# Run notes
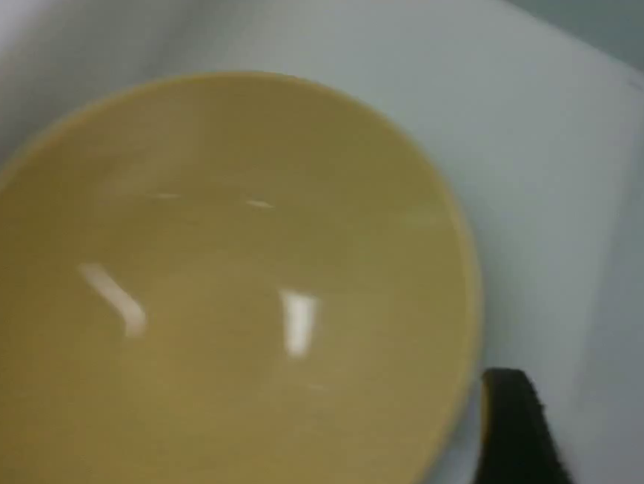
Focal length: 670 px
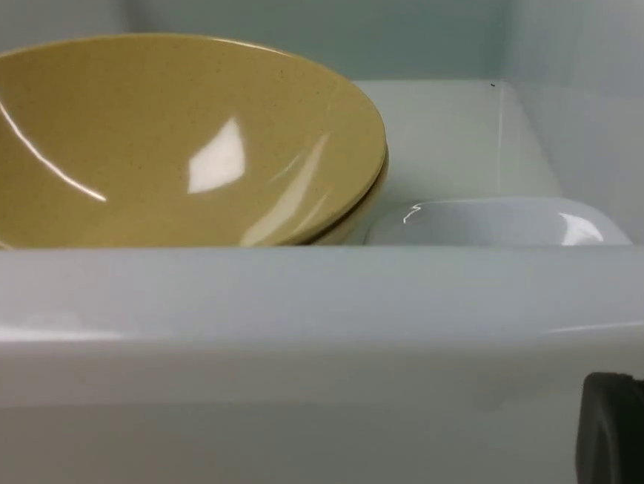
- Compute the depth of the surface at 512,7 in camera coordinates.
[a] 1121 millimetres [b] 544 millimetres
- b
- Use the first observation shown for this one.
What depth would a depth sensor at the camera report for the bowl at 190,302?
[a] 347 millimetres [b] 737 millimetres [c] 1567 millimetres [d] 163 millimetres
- a
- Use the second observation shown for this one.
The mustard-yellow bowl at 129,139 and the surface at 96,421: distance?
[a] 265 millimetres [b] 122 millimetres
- a
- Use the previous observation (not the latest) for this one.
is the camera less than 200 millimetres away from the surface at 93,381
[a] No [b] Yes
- a
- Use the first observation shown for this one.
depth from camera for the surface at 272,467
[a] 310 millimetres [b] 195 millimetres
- a
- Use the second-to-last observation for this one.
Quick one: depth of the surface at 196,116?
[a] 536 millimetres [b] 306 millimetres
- b
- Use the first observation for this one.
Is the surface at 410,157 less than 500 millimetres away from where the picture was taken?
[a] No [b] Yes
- b
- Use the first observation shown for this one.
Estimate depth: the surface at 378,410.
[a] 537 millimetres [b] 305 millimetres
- b
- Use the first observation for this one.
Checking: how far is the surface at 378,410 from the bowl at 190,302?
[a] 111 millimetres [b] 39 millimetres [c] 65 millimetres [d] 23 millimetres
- a
